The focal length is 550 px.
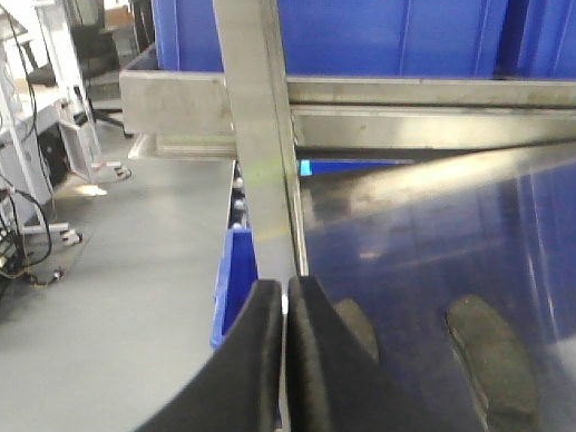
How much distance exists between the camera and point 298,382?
93 mm

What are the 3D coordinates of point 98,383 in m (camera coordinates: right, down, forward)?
(-0.510, 0.450, 1.524)

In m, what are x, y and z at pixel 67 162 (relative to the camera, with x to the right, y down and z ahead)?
(-1.067, -0.262, 2.659)

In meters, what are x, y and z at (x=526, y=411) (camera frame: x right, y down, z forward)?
(0.117, 0.096, 0.281)

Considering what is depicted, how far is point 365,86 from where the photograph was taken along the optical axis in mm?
620

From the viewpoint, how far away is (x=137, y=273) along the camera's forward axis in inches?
78.68

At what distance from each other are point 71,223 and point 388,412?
2531 millimetres

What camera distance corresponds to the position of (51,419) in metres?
1.429

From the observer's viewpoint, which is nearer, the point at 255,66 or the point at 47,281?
the point at 255,66

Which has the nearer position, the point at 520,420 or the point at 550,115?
the point at 520,420

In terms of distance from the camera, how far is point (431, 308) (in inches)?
14.75

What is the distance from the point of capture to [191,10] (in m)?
0.646

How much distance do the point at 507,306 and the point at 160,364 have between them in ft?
4.394

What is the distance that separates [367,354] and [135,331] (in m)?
1.717

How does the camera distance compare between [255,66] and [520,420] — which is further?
[255,66]

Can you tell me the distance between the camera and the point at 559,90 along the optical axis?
0.630 metres

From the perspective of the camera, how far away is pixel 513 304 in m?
0.367

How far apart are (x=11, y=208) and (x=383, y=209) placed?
1854 mm

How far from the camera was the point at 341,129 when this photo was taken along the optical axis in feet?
1.980

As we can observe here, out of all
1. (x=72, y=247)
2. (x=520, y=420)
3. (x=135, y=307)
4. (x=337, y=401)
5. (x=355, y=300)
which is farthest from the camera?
(x=72, y=247)

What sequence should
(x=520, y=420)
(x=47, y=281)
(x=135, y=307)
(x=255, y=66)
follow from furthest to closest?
(x=47, y=281) → (x=135, y=307) → (x=255, y=66) → (x=520, y=420)

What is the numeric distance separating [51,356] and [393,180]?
4.645ft

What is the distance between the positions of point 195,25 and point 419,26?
0.277 meters
